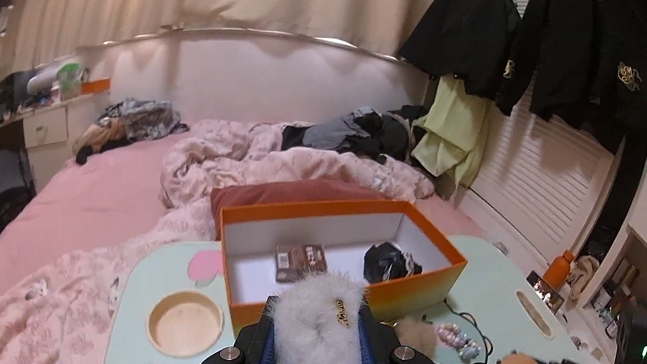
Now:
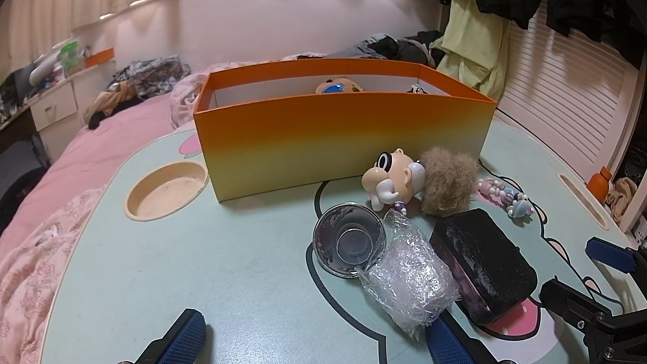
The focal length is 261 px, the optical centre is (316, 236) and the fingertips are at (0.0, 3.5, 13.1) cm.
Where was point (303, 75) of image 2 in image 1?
[307, 216]
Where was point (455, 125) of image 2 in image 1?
[429, 288]
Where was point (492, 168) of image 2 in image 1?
[454, 305]
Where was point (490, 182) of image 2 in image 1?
[449, 329]
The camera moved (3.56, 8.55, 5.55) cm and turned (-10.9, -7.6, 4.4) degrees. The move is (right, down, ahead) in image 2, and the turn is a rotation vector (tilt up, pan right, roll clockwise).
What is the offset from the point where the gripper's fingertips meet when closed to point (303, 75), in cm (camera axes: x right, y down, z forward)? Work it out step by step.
In image 1: (307, 216)
Lens distortion: too large to triangulate
Depth by eye: about 23.0 cm
Right of the camera: about -1.3 cm
Down from the camera: about -16.4 cm
From the fingertips = (right, down, depth) - fingertips = (-1.3, -16.4, 23.0) - (0.0, 3.5, 13.1) = (-1.3, -19.9, 9.9) cm
Between the fingers? no
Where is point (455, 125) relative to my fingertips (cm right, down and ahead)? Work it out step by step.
In image 1: (429, 288)
Lens distortion: too large to triangulate
Depth by eye: about 17.2 cm
Right of the camera: about 11.0 cm
Down from the camera: about -8.8 cm
From the fingertips = (right, down, depth) - fingertips = (11.0, -8.8, 17.2) - (0.0, 3.5, 13.1) = (11.0, -12.3, 4.1) cm
Between the fingers? no
